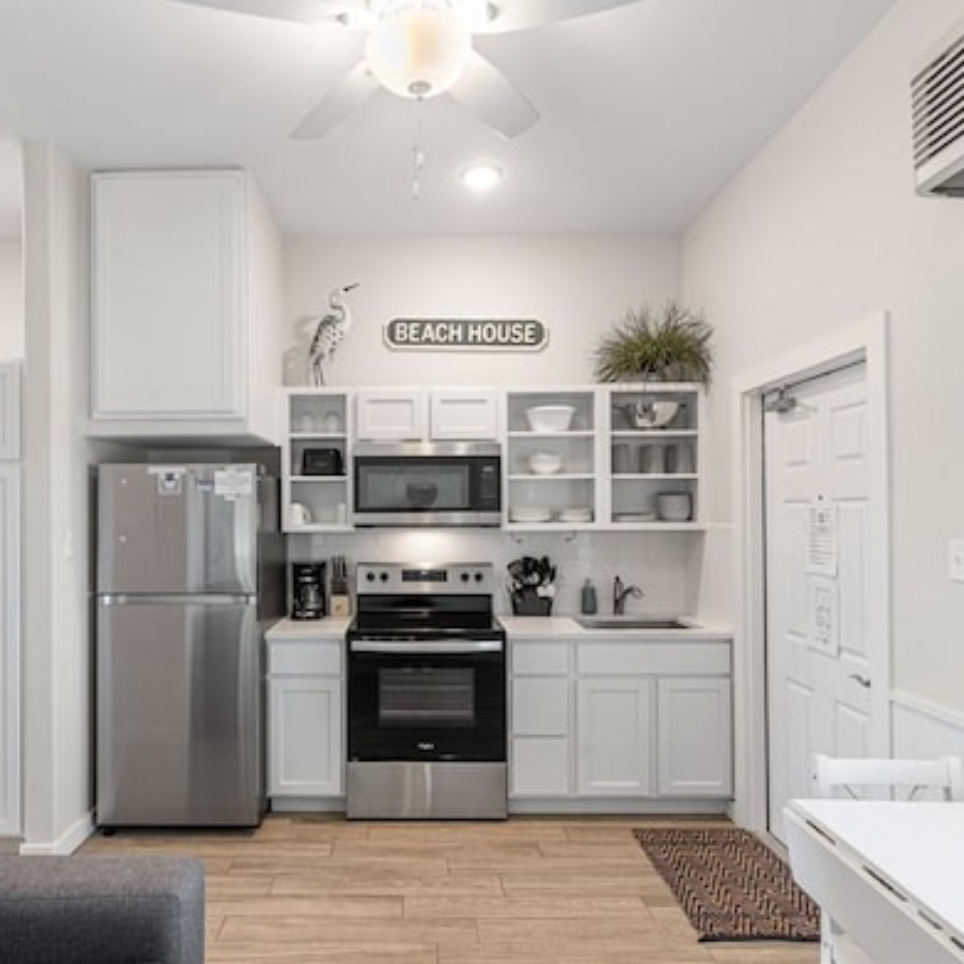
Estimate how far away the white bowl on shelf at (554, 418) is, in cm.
462.1
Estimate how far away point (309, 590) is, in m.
4.680
